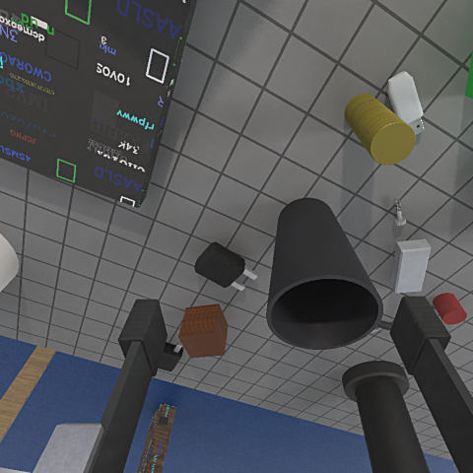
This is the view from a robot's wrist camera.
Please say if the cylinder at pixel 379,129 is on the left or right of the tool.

right

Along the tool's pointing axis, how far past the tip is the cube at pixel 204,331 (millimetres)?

~125 millimetres

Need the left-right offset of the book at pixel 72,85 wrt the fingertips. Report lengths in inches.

5.3 inches left

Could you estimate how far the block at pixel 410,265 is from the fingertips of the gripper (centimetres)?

~21.0 centimetres

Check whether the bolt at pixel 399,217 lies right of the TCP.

yes

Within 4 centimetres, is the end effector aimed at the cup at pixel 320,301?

no

